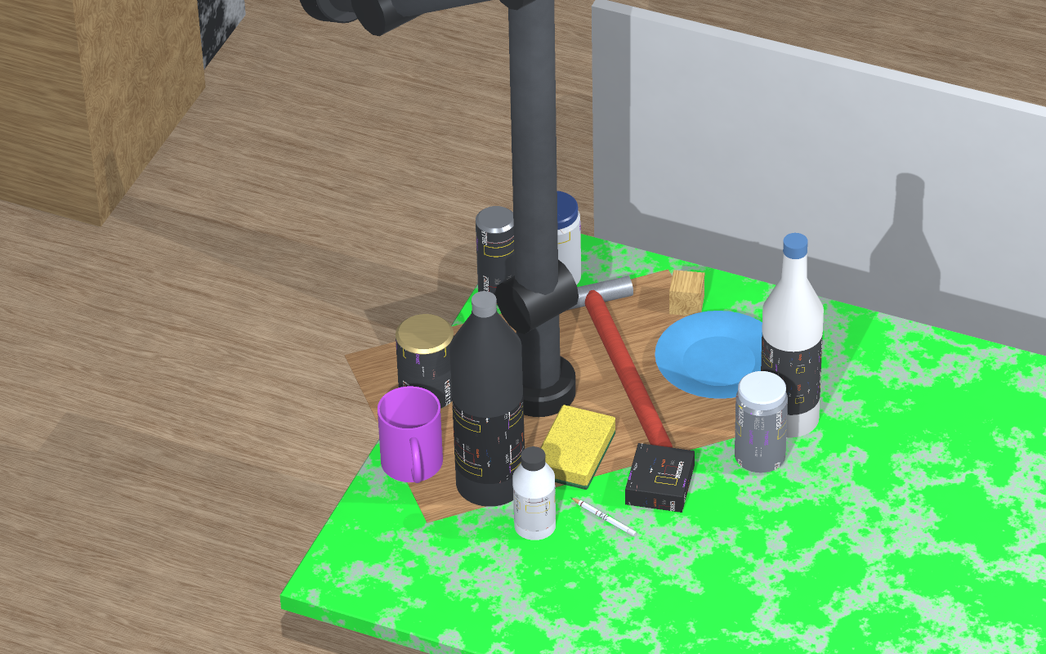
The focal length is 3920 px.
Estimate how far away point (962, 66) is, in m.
6.517
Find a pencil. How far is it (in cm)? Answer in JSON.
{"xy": [605, 517], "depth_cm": 488.3}
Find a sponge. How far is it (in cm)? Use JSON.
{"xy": [578, 445], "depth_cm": 494.4}
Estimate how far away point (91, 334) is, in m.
6.081
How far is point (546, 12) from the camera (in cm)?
460.2
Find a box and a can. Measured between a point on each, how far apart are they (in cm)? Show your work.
Box: at (659, 477), depth ~ 489.8 cm
Can: at (494, 247), depth ~ 510.9 cm
Difference in the image plane ~ 35.8 cm
Depth difference = 510.9 - 489.8 = 21.1 cm
Straight-line distance = sqrt(difference in the image plane**2 + depth difference**2) = sqrt(35.8**2 + 21.1**2) = 41.6 cm
